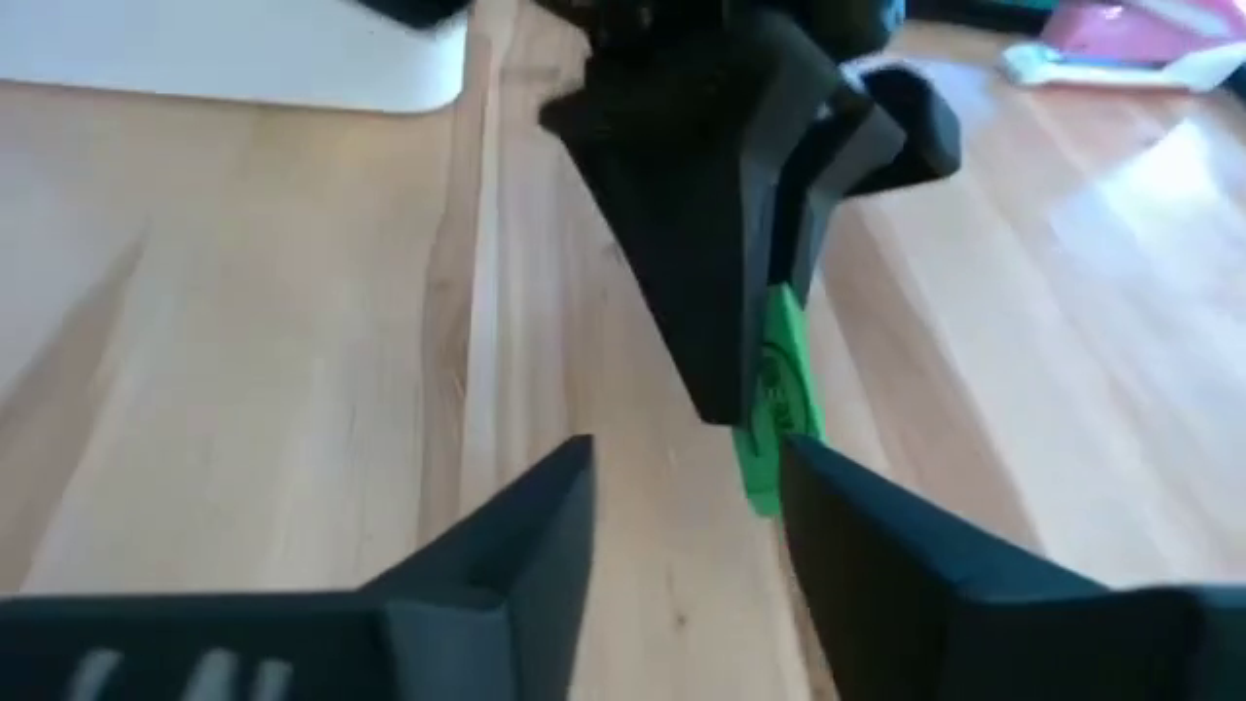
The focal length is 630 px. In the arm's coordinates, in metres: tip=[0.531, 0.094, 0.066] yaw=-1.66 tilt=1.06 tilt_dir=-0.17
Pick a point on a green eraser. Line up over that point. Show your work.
Green eraser: at (785, 407)
Where the gripper would land: (635, 595)
Offset right in the image ≈ 0.027 m
Offset up in the image ≈ 0.026 m
Image right, in the arm's axes = (cos(yaw), sin(yaw)) = (cos(-1.66), sin(-1.66)) = (-0.089, -0.996)
Image up, in the arm's axes = (-sin(yaw), cos(yaw)) = (0.996, -0.089)
Move = offset right * image right + offset up * image up = 0.027 * (-0.089, -0.996) + 0.026 * (0.996, -0.089) = (0.023, -0.029) m
Goal = tip + move = (0.531, 0.094) + (0.023, -0.029) = (0.554, 0.065) m
Distance to move = sqrt(0.023^2 + (-0.029)^2) = 0.037 m
Lined up before the move (within 0.02 m)? 0.037 >= 0.02, so no
